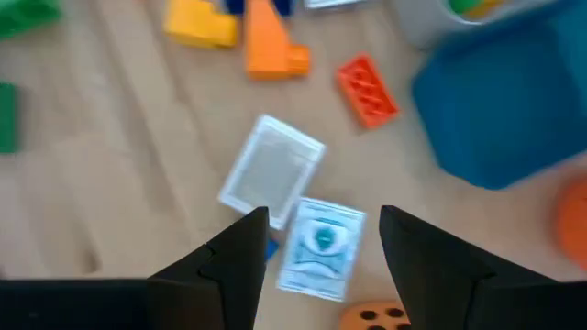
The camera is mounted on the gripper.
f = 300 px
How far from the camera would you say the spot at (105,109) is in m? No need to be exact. Around 0.28m.
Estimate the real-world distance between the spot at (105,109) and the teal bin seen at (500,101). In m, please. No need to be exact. Around 0.39m.
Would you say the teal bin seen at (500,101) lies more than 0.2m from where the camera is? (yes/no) Yes.
